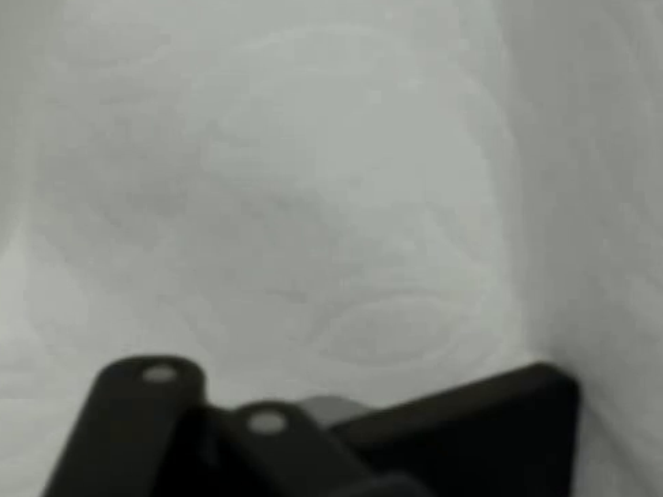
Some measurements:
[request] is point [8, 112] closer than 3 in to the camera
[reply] no
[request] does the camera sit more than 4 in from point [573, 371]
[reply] yes
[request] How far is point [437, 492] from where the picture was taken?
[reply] 5.0 in
